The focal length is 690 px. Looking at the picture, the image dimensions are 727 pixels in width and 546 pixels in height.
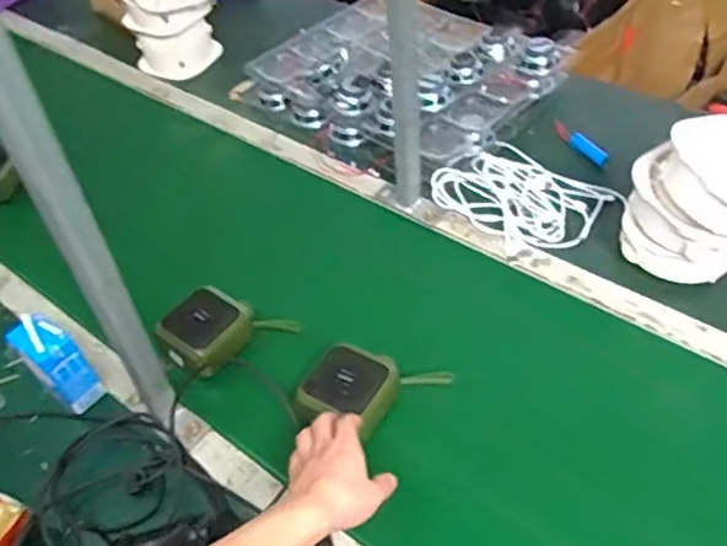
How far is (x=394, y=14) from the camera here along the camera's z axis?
76.5cm

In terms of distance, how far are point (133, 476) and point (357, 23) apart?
0.89 meters

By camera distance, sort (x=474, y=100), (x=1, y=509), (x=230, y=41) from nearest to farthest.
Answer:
(x=1, y=509)
(x=474, y=100)
(x=230, y=41)

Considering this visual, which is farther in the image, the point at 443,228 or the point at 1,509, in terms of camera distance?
the point at 443,228

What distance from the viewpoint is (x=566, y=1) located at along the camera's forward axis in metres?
1.52

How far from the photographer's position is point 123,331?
2.163 ft

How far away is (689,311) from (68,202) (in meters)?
0.69

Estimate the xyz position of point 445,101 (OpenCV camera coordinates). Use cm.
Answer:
(12.7, -26.6, 106.5)

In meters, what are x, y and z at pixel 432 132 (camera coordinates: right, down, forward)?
(0.104, -0.210, 1.025)

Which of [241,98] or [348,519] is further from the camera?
[241,98]

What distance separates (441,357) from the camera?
3.654 feet

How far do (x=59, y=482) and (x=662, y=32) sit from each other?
1628mm

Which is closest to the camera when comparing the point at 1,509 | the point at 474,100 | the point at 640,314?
the point at 1,509

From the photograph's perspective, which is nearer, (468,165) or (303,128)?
(468,165)

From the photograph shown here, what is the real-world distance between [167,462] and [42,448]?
171 mm

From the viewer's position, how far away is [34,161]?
515mm

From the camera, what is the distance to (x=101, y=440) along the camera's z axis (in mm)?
740

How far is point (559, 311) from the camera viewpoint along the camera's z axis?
3.320 feet

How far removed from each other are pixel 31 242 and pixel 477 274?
72.3cm

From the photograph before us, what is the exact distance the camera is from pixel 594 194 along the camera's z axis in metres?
0.94

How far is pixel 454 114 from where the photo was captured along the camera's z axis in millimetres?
1054

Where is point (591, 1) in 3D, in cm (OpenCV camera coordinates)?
(50.0, -59.4, 150.5)

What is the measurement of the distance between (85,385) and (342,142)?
0.54 metres
